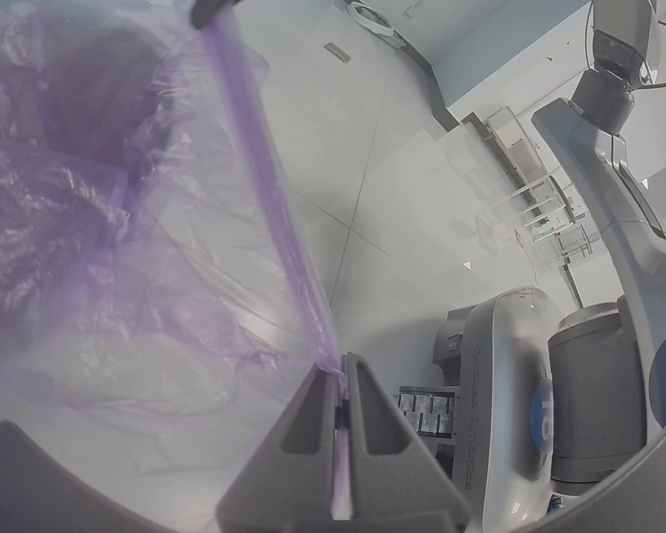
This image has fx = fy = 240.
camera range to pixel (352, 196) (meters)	0.519
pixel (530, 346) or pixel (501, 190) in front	pixel (530, 346)
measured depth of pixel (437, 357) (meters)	0.452
